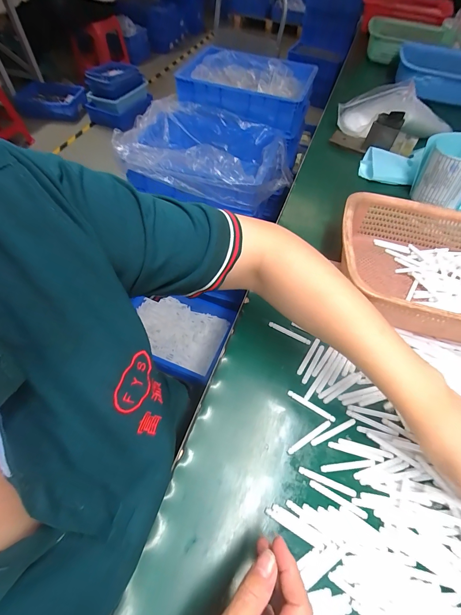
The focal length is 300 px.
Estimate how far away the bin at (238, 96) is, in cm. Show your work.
Endpoints: (175, 73), (306, 110)
Real span ≈ 42.4 cm
Apparent span = √((306 − 175)² + (110 − 73)²) = 136 px
Depth = focal length × real span ÷ apparent span = 300 × 42.4 ÷ 136 = 93.5 cm
